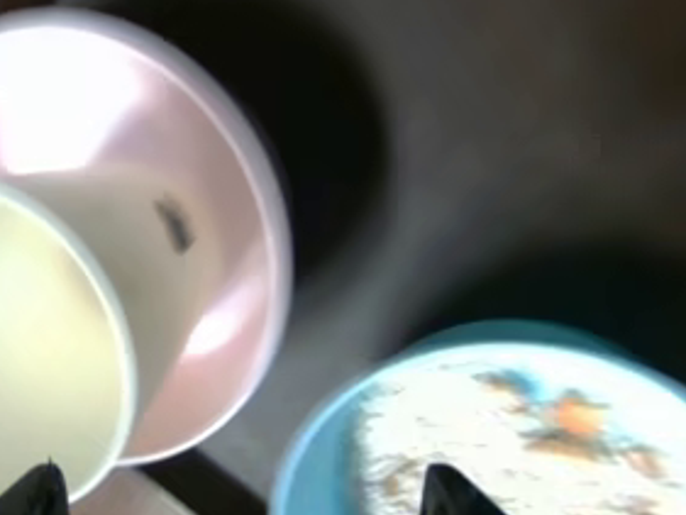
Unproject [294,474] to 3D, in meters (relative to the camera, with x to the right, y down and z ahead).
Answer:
(-0.013, 0.057, 0.207)

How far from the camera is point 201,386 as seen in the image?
21.0cm

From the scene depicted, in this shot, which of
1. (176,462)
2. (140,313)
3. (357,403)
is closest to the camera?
(140,313)

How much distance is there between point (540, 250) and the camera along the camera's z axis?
0.223 metres

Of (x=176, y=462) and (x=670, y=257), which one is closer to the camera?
(x=670, y=257)

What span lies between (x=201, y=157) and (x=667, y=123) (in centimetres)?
11.6

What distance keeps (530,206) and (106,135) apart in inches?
4.56

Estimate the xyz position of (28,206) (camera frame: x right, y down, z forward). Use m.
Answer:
(-0.063, -0.010, 0.151)

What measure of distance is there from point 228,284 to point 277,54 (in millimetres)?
67

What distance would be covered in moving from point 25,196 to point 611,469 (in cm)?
17.6

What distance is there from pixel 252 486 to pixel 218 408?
6.8 centimetres

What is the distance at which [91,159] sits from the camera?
0.213 meters

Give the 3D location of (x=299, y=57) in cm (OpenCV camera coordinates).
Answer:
(-1.3, -5.6, 21.9)

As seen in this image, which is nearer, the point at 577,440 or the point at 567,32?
the point at 567,32

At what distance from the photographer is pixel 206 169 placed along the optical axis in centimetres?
19.5

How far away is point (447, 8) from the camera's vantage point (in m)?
0.209

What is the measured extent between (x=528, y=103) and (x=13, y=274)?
0.453ft

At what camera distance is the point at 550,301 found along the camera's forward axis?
226mm

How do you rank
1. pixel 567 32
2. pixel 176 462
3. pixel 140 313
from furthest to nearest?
pixel 176 462 > pixel 567 32 > pixel 140 313

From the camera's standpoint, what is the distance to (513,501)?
239mm

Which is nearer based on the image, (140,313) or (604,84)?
(140,313)

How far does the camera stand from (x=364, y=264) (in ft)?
0.764

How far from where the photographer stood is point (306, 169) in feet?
0.748
